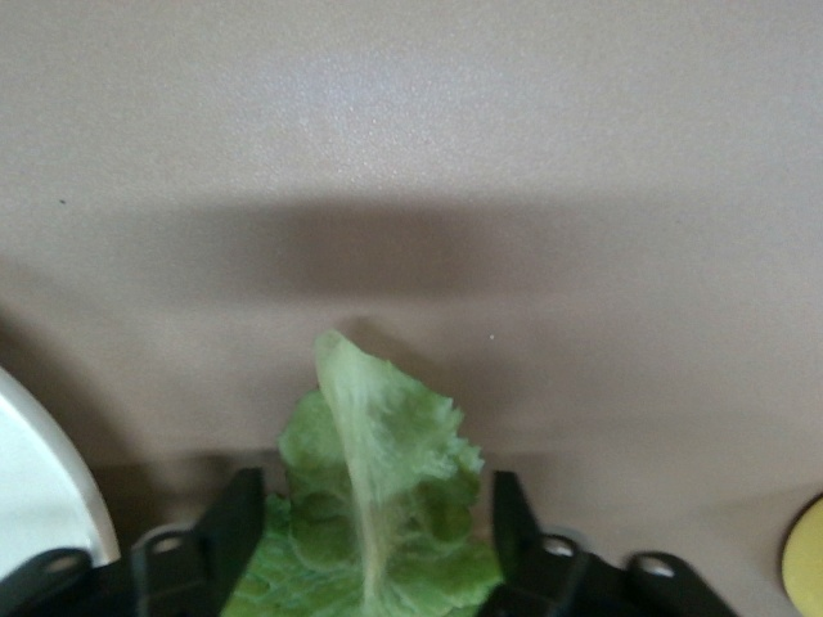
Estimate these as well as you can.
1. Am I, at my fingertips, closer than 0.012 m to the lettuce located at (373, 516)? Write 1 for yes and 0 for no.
0
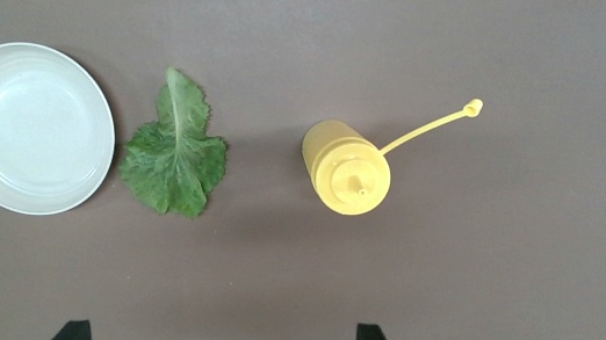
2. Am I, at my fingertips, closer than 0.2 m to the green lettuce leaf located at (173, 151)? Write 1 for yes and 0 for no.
0
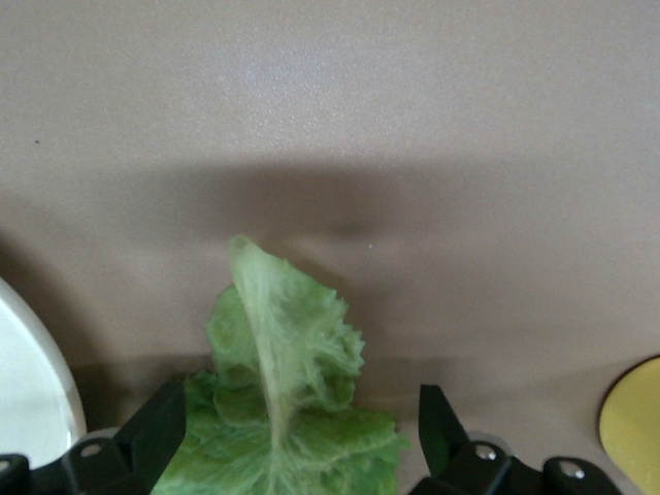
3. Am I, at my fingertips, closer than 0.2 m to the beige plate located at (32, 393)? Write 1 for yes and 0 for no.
1
